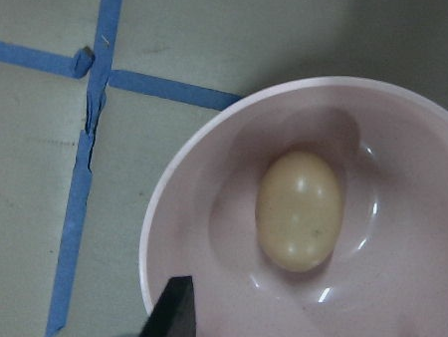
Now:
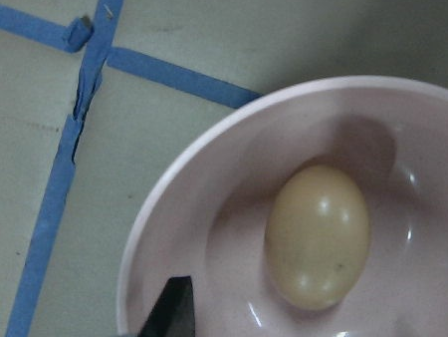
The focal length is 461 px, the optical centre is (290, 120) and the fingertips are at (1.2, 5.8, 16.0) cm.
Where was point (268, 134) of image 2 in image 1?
[250, 128]
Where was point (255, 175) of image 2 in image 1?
[243, 164]
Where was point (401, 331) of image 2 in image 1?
[379, 283]
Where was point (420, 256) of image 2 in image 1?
[387, 218]
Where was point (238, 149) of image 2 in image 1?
[226, 143]
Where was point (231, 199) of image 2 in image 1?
[225, 186]
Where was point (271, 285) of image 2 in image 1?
[265, 254]
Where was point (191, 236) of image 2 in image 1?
[195, 221]
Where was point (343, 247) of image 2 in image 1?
[319, 216]
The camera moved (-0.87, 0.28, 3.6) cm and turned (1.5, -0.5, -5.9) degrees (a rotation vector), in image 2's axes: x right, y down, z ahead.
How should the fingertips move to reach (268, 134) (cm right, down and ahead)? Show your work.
Same point in image 1: (250, 128)
Lens distortion: small
Corrected for the turn = (250, 128) rotated by (-1.5, 0.5, 5.9) degrees = (253, 136)
Shift in x = 253 - 268 = -15 px
Pixels from centre = 253 - 290 = -37 px
Depth = (focal length × move right - pixels from centre × move ahead) / shift = (461 × (-0.87) - (-37) × 3.6) / (-15) = (-401.07 - (-133.2)) / (-15) = -267.87 / (-15) = 17.9 cm
Right of the camera = (x - centre x) × depth / focal length = (268 - 290) × 17.9 / 461 = -0.9 cm
Down from the camera = (y - centre y) × depth / focal length = (134 - 120) × 17.9 / 461 = 0.5 cm
Offset = (right, down, depth) - fingertips = (-0.9, 0.5, 17.9) - (1.2, 5.8, 16.0) = (-2.1, -5.3, 1.9) cm
Between the fingers? no
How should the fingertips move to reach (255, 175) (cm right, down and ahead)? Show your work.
Same point in image 1: (243, 164)
Lens distortion: small
Corrected for the turn = (243, 164) rotated by (-1.5, 0.5, 5.9) degrees = (242, 171)
Shift in x = 242 - 255 = -13 px
Pixels from centre = 242 - 290 = -48 px
Depth = (focal length × move right - pixels from centre × move ahead) / shift = (461 × (-0.87) - (-48) × 3.6) / (-13) = (-401.07 - (-172.8)) / (-13) = -228.27 / (-13) = 17.6 cm
Right of the camera = (x - centre x) × depth / focal length = (255 - 290) × 17.6 / 461 = -1.3 cm
Down from the camera = (y - centre y) × depth / focal length = (175 - 120) × 17.6 / 461 = 2.1 cm
Offset = (right, down, depth) - fingertips = (-1.3, 2.1, 17.6) - (1.2, 5.8, 16.0) = (-2.5, -3.7, 1.6) cm
Between the fingers? no
